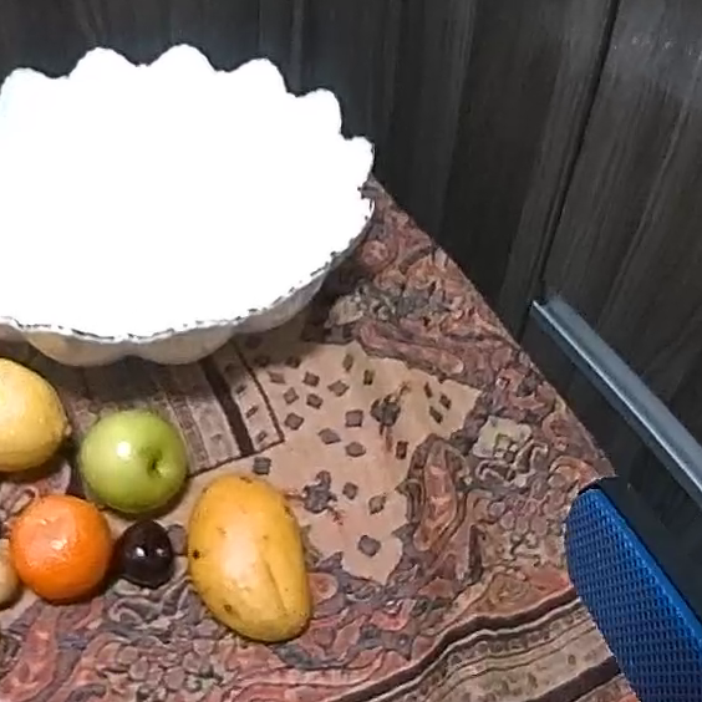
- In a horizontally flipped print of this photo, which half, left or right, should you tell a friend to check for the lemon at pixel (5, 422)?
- right
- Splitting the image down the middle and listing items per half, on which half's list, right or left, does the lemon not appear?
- right
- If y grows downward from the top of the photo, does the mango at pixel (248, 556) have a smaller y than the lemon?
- no
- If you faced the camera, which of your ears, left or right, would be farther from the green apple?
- left
